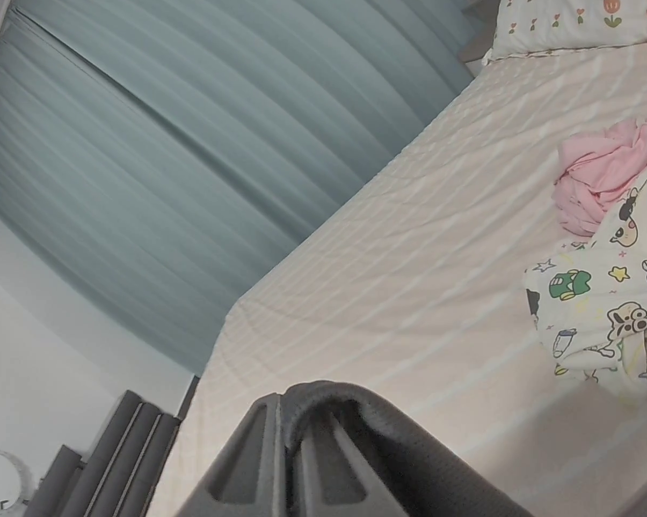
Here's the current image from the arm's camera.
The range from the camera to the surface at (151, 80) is one hundred ten centimetres.
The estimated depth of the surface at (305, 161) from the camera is one hundred thirty-six centimetres.
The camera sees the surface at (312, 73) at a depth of one hundred fourteen centimetres.
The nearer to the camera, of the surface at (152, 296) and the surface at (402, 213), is the surface at (402, 213).
